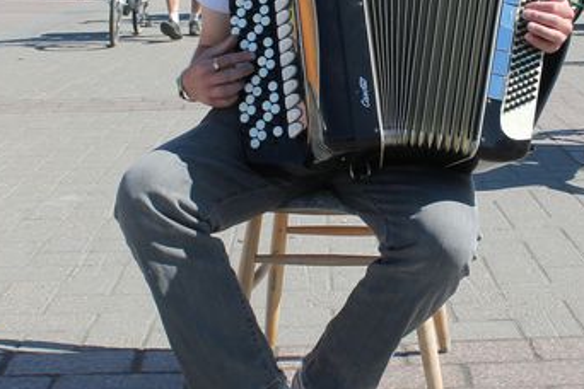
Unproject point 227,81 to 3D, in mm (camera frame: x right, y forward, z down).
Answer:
(-147, 2581, -262)

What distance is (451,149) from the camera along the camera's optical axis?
8.25 feet

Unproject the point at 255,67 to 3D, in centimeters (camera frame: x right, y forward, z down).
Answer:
(-8, 255, -29)

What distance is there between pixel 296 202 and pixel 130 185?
0.45 metres

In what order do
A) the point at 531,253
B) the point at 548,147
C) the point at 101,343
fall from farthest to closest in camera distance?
the point at 548,147, the point at 531,253, the point at 101,343

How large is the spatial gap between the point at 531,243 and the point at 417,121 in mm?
1887

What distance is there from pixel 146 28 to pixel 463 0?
1046cm

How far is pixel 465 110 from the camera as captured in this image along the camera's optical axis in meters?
2.48

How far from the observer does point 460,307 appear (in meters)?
3.60

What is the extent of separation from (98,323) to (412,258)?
4.44 ft

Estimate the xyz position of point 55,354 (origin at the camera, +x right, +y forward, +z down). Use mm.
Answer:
(-674, 3335, 453)

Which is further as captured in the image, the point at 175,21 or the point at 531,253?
the point at 175,21

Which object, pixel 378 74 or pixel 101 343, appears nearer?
pixel 378 74

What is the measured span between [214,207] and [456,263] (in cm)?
59

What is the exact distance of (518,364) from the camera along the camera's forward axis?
3130mm

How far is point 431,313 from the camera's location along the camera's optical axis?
8.75 ft

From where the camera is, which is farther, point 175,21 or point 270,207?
point 175,21

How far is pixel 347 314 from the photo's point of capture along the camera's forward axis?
2.63 metres

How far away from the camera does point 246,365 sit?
263 centimetres

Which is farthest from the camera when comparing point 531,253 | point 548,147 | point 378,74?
point 548,147

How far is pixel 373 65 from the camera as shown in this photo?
2.45 m

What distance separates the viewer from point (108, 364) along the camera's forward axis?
325cm

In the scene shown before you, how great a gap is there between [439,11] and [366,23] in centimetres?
17
